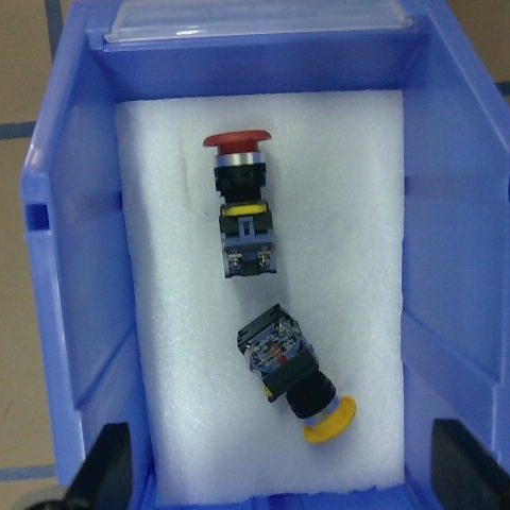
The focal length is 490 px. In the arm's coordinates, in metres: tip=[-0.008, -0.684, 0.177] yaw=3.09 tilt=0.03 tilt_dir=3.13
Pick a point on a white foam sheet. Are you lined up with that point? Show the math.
White foam sheet: at (173, 320)
Spot straight below the gripper: (255, 332)
Offset right in the image ≈ -0.050 m
Offset up in the image ≈ 0.002 m
Image right, in the arm's axes = (cos(yaw), sin(yaw)) = (cos(3.09), sin(3.09)) = (-0.999, 0.052)
Image up, in the arm's axes = (-sin(yaw), cos(yaw)) = (-0.052, -0.999)
Move = offset right · image right + offset up · image up = -0.050 · (-0.999, 0.052) + 0.002 · (-0.052, -0.999) = (0.050, -0.005) m
Target = tip + move = (-0.008, -0.684) + (0.050, -0.005) = (0.042, -0.689) m
Length of the move = √(0.050² + (-0.005)²) = 0.050 m
Lined up (within 0.02 m)? 0.050 ≥ 0.02, so no
